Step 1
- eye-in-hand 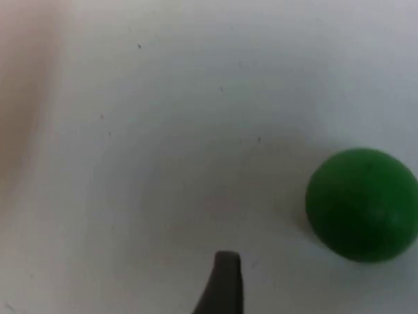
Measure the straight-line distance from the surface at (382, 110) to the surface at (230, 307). approx 0.150 metres
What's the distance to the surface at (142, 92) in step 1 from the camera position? It's about 0.214 metres away.
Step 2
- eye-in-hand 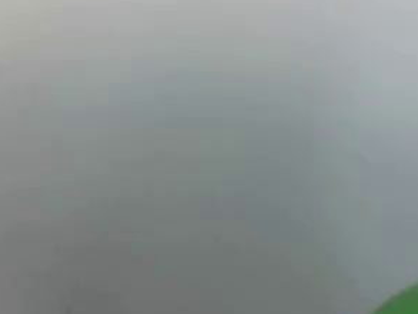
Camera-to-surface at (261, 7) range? Estimated at 0.264 metres.
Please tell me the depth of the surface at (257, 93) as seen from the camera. Its depth is about 0.255 metres.
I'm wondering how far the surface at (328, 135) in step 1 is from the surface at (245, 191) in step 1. I'd say 0.048 metres.
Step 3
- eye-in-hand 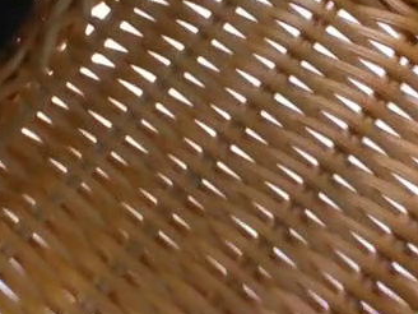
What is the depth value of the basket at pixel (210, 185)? Depth: 0.182 metres.
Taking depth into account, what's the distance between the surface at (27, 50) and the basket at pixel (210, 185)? It's about 0.062 metres.
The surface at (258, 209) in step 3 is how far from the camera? Maybe 0.177 metres.
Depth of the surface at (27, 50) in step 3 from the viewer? Around 0.204 metres.
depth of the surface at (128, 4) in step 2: Depth: 0.262 metres.
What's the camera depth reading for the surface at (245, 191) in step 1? 0.202 metres, roughly.
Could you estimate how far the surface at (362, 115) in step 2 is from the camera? 0.254 metres.
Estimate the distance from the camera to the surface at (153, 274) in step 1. I'd say 0.197 metres.
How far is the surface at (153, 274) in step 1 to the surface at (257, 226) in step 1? My estimate is 0.054 metres.
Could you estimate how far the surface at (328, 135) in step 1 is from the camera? The depth is 0.204 metres.
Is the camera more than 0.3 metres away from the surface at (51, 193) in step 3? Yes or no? no
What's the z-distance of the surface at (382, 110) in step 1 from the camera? 0.205 metres or so.
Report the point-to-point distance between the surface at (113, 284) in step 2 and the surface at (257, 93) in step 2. approx 0.070 metres
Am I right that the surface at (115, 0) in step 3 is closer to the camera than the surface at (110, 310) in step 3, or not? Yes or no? no
